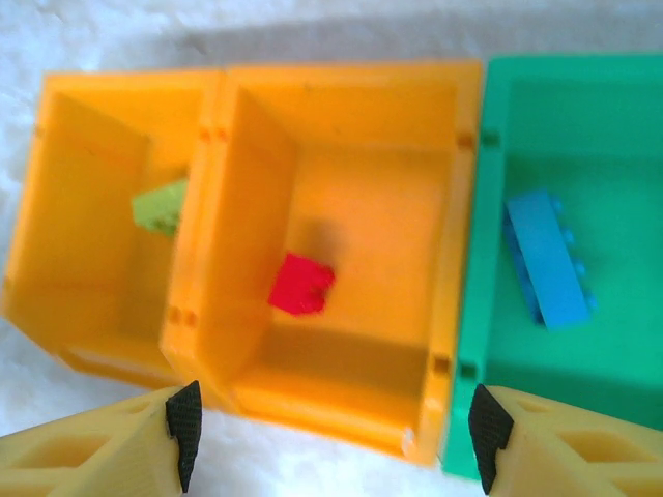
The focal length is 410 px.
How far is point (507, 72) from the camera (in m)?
0.159
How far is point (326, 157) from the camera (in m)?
0.259
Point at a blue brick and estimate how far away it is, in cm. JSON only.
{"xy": [549, 260], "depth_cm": 18.8}
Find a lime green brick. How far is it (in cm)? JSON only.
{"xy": [161, 206], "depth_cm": 25.4}
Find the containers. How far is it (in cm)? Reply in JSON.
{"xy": [456, 207], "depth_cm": 16.0}
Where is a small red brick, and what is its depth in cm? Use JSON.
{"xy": [301, 284], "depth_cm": 22.1}
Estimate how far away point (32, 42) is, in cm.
35.6
